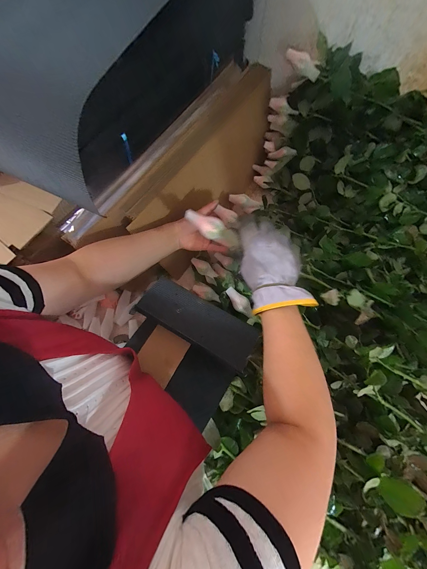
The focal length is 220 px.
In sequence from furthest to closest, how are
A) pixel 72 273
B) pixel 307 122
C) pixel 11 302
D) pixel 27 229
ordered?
pixel 307 122 > pixel 27 229 > pixel 72 273 > pixel 11 302

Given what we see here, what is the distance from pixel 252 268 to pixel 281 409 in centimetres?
20.4

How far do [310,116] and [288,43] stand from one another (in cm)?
18.1

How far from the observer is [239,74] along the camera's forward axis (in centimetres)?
59.8

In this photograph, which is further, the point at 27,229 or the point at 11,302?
the point at 27,229

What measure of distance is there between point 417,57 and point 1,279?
2.679ft

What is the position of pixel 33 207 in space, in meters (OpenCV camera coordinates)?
(-0.333, -0.142, 0.410)

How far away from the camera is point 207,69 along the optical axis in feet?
1.737

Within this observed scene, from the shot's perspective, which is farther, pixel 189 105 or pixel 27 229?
pixel 189 105

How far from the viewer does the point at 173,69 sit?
0.422m

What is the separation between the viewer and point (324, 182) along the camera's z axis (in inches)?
24.28

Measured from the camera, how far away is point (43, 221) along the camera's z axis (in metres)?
0.421

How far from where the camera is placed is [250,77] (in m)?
0.611

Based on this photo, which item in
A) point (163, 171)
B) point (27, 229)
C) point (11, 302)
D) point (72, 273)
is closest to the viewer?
point (11, 302)

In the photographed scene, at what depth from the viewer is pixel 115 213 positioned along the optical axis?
47.0 cm

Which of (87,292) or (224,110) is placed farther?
(224,110)

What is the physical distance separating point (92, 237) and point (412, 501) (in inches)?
25.81

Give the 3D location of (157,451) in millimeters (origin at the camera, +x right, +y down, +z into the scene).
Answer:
(-53, 159, 210)

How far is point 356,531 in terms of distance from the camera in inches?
14.81

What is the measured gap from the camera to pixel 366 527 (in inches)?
14.74

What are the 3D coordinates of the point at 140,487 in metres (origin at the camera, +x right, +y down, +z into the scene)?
(-0.056, 0.157, 0.171)

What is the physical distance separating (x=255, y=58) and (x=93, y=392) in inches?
34.29

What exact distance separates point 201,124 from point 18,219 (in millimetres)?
467
